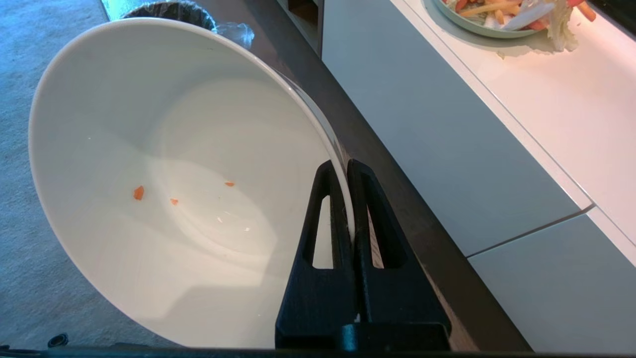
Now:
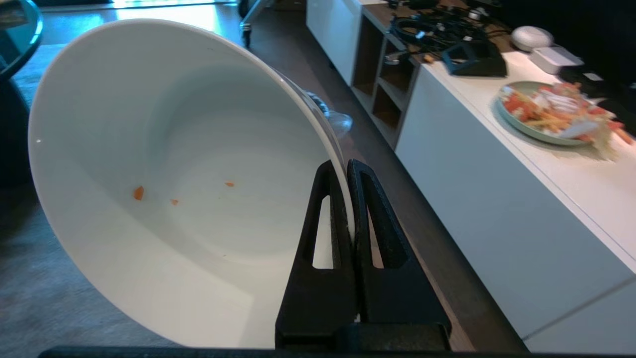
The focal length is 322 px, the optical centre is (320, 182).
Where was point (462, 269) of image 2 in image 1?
[408, 185]
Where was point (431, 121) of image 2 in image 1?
[351, 19]
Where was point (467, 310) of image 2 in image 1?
[414, 229]
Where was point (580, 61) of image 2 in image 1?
out of view
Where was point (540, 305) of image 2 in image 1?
[482, 229]
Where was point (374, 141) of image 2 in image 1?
[299, 45]
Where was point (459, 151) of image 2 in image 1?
[387, 58]
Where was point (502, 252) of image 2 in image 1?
[443, 176]
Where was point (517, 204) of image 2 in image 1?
[455, 125]
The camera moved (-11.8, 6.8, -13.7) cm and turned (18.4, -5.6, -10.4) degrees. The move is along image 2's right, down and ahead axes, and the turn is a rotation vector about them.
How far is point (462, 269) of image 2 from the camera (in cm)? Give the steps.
Match in image 1: (408, 185)
Lens distortion: small
Without the rotation = (408, 185) rotated by (-18.4, 5.6, 10.4) degrees = (438, 315)
Parallax in y = 315 − 269 = 46 px
Pixels from centre = 315 − 182 = 133 px
Depth = (focal length × move down − pixels from centre × move ahead) / parallax = (322 × 6.8 − 133 × (-13.7)) / 46 = (2189.6 − (-1822.1)) / 46 = 4011.7 / 46 = 87.2 cm
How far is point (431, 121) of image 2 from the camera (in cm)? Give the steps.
Match in image 1: (351, 19)
Lens distortion: small
Without the rotation = (351, 19) rotated by (-18.4, 5.6, 10.4) degrees = (397, 142)
Parallax in x = 397 − 431 = -34 px
Pixels from centre = 397 − 320 = 77 px
Depth = (focal length × move right − pixels from centre × move ahead) / parallax = (322 × (-11.8) − 77 × (-13.7)) / (-34) = (-3799.6 − (-1054.9)) / (-34) = -2744.7 / (-34) = 80.7 cm
